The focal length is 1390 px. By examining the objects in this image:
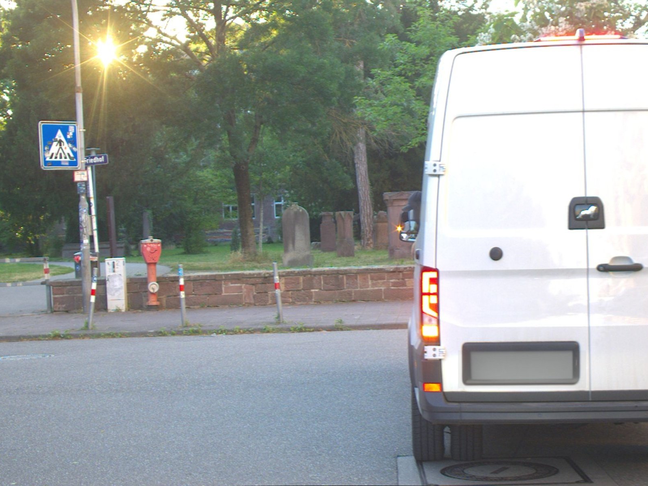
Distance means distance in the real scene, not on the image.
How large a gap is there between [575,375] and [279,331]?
1348cm

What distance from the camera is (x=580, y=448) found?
9.44m

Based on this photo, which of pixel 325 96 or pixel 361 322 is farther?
pixel 325 96

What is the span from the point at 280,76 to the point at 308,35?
1.91 m

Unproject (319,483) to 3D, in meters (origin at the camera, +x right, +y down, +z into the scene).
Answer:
(-0.02, 1.44, 8.35)

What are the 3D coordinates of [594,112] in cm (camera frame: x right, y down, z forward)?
(150, -72, 769)

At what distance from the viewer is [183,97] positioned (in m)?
41.0

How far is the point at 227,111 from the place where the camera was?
39659 mm

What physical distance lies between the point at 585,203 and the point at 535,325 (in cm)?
73

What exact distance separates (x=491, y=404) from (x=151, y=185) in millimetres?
65705

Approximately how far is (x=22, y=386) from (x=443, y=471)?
7.22 m

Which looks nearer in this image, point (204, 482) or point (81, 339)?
point (204, 482)

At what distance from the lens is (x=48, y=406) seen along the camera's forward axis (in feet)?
41.2

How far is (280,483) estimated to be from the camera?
8279 millimetres

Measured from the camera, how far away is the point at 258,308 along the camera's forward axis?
24161 millimetres

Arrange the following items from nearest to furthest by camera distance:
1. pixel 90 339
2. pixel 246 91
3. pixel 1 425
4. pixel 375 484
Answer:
pixel 375 484, pixel 1 425, pixel 90 339, pixel 246 91

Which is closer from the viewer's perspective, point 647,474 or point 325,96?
point 647,474

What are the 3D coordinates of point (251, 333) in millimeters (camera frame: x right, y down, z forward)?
(-1089, 1355, 20955)

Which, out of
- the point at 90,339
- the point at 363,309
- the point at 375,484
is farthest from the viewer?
the point at 363,309

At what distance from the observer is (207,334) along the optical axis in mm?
21078

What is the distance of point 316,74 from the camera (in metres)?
38.7

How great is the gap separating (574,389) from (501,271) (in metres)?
0.77

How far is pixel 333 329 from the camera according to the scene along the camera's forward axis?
20896 millimetres
